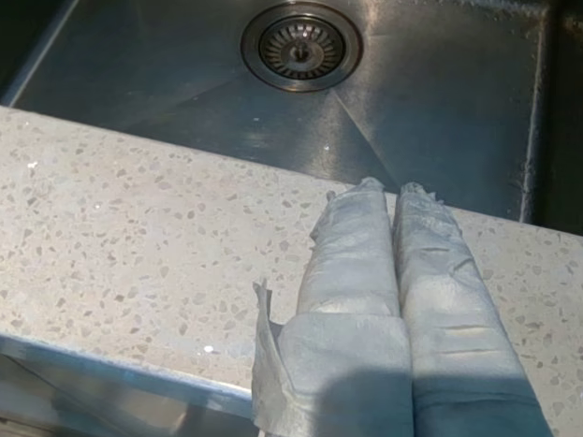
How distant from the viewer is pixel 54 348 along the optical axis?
0.744ft

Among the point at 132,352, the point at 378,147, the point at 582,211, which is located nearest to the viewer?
the point at 132,352

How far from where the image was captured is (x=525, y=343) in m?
0.220

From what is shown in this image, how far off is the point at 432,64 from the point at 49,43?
14.51 inches

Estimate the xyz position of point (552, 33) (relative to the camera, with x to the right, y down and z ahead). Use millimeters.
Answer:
(257, -182, 585)

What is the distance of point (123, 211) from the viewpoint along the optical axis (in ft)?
0.834

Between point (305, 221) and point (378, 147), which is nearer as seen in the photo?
point (305, 221)

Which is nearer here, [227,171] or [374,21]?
[227,171]

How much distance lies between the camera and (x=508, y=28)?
60.3cm

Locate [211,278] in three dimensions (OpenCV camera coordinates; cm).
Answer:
(-3.1, 2.4, 23.9)

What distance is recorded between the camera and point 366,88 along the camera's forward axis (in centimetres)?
57.1

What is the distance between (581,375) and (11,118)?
0.854ft

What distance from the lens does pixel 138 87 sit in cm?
57.4

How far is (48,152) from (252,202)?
92mm

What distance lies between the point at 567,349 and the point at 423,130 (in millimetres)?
351

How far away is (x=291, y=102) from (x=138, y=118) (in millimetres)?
139

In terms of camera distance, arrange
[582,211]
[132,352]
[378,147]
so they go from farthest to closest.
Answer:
[378,147]
[582,211]
[132,352]

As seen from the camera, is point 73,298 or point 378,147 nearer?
point 73,298

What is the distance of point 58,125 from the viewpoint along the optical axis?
0.276 meters

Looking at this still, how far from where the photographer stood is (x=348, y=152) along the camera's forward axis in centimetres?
53.6

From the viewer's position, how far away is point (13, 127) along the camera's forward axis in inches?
10.86

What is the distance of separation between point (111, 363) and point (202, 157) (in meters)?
0.094

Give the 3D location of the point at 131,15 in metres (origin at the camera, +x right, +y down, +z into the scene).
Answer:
(-0.159, -0.202, 0.620)
